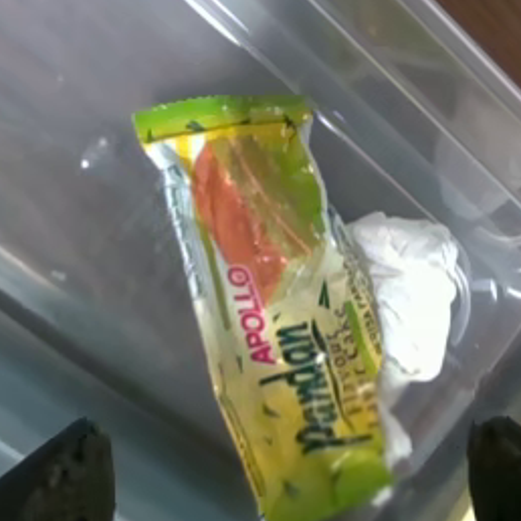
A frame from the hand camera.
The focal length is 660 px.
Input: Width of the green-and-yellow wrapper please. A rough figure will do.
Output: 5 cm
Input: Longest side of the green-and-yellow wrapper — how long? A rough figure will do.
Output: 13 cm
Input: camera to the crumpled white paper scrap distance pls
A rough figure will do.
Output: 21 cm
